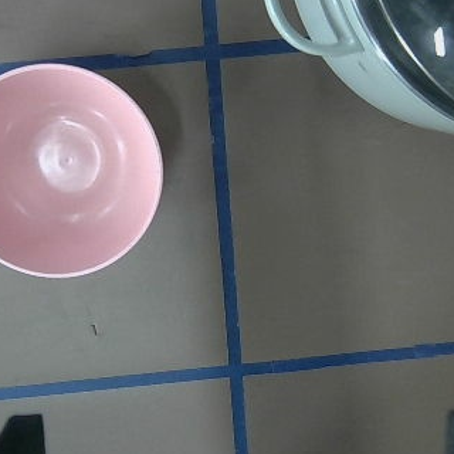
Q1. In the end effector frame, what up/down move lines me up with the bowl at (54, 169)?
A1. Up: 4.2 centimetres

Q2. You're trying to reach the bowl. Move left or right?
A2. Left

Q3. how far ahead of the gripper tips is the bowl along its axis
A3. Around 29.7 centimetres

